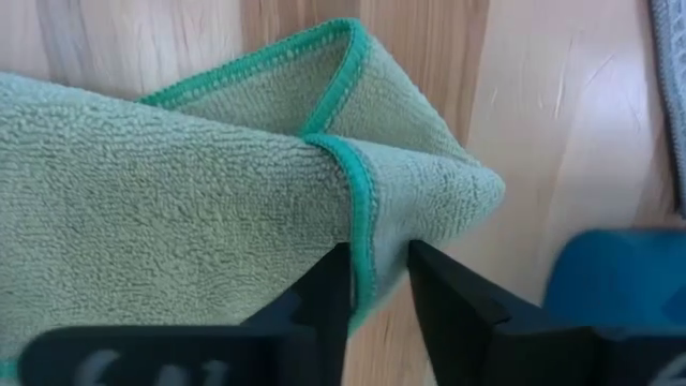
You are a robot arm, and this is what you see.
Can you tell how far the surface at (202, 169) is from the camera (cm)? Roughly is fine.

10 cm, roughly.

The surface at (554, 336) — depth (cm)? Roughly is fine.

I'd estimate 4 cm.

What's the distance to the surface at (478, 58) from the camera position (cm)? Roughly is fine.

Looks like 12 cm.

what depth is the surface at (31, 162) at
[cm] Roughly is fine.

Maybe 9 cm.

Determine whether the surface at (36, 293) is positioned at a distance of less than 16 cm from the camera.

yep

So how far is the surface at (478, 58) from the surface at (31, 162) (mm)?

The distance is about 139 mm.

